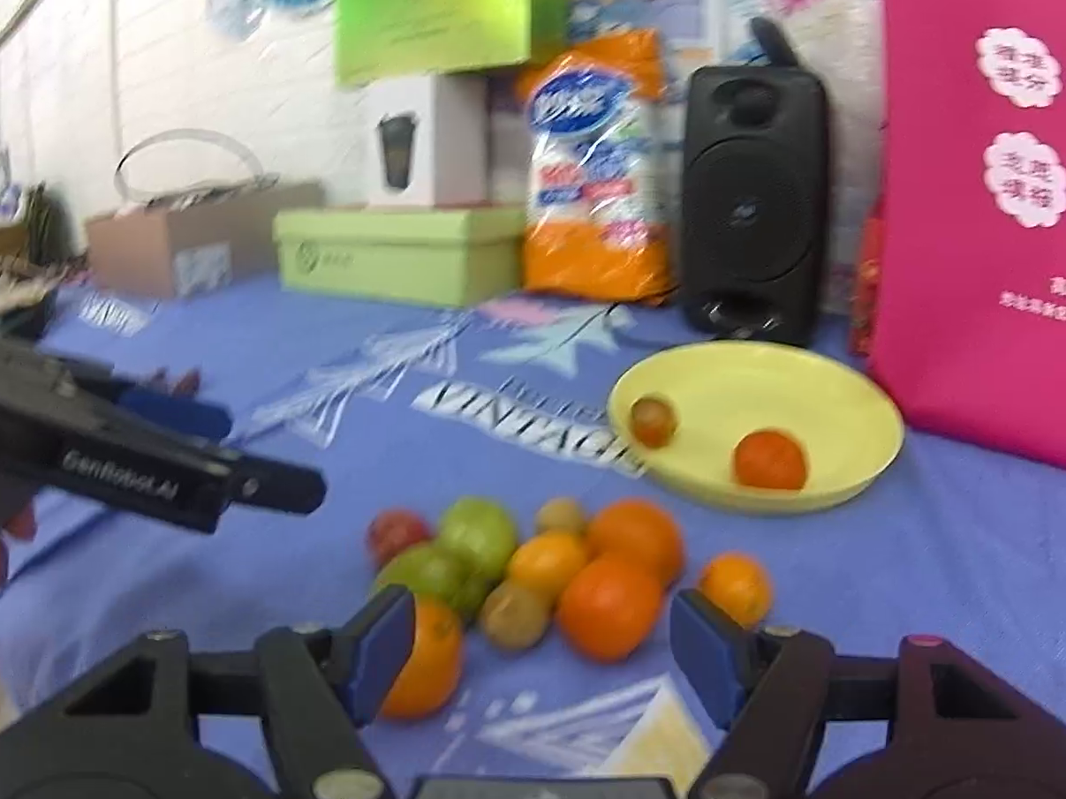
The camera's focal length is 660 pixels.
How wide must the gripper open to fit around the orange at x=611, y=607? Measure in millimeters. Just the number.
36
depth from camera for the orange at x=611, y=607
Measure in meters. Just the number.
0.233
